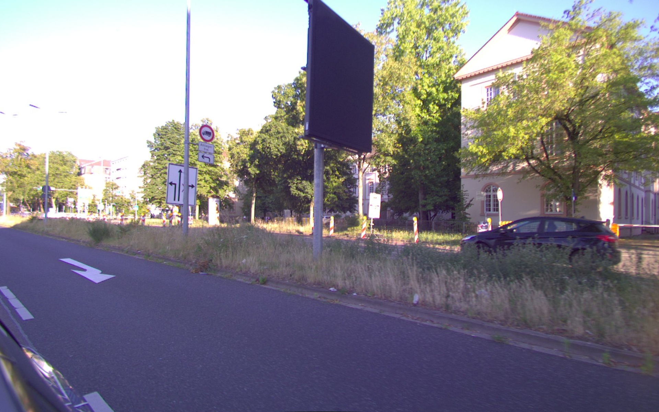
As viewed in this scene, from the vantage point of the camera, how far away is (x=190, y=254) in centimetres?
941

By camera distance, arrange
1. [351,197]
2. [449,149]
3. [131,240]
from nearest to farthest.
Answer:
1. [131,240]
2. [449,149]
3. [351,197]

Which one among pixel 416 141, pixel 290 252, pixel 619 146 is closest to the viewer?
pixel 290 252

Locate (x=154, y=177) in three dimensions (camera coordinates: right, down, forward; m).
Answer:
(-27.90, -4.43, 56.44)

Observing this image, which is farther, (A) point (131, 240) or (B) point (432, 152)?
(B) point (432, 152)

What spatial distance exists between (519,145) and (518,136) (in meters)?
4.24

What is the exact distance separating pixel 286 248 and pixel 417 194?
28863 millimetres

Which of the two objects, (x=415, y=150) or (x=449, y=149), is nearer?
(x=415, y=150)

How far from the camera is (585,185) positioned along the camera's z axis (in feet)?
64.5

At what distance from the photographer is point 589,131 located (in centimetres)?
1845

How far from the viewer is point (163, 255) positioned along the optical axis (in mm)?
10314

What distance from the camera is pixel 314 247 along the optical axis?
964cm

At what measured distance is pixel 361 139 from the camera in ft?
26.7

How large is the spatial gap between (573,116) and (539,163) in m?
3.00

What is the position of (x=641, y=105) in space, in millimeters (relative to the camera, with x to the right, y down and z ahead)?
(14609, -4438, 15772)

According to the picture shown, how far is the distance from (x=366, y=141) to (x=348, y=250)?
2645 mm

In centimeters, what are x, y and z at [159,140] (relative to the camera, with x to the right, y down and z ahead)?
(-2777, -1050, 5773)

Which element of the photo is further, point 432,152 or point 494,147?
point 432,152

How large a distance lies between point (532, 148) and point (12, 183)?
55073 mm

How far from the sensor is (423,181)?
98.8 ft

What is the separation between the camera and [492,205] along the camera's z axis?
85.2 feet

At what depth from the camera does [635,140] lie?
1598cm

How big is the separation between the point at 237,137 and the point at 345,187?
13122mm
